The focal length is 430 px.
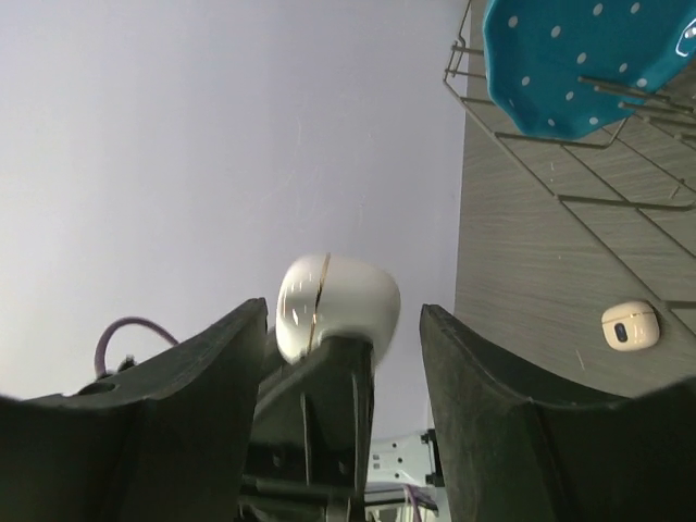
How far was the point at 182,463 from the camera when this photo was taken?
7.5 cm

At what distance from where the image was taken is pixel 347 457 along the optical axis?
0.180 meters

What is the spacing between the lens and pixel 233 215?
758mm

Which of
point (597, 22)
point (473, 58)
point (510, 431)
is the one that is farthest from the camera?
point (473, 58)

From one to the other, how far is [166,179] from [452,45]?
0.580m

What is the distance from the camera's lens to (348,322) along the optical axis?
0.481 feet

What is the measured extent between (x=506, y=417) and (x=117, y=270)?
775mm

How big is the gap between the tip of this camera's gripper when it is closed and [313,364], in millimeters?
21

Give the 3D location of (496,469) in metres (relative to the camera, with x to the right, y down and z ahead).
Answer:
(0.025, 0.036, 0.073)

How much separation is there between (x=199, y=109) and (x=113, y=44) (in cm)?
16.6

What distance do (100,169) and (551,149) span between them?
0.695 meters

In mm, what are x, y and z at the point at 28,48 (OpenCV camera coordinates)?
(-510, -337, 670)

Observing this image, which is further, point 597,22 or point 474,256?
point 474,256

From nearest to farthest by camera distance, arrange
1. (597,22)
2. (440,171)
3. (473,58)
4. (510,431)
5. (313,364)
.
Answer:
(510,431)
(313,364)
(597,22)
(473,58)
(440,171)

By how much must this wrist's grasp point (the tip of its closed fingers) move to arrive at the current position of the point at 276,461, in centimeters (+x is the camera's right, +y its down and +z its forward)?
(-2.9, 7.1, 3.8)

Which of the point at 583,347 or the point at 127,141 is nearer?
the point at 583,347

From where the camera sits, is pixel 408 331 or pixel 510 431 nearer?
pixel 510 431

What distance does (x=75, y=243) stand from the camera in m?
0.703

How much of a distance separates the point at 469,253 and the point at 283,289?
64.3 centimetres

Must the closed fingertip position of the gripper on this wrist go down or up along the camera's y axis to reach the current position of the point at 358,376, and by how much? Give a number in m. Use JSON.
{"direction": "down", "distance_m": 0.023}

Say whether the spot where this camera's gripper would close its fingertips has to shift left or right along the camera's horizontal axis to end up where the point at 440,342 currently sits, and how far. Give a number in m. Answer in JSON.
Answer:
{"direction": "right", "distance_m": 0.028}

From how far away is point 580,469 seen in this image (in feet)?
0.175

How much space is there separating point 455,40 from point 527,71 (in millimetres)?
580

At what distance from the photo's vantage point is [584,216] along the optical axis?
1.603ft

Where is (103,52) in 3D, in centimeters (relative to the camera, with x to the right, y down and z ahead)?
(-40.5, -34.2, 69.4)

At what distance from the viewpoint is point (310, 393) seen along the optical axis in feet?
0.522

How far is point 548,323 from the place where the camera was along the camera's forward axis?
1.780ft
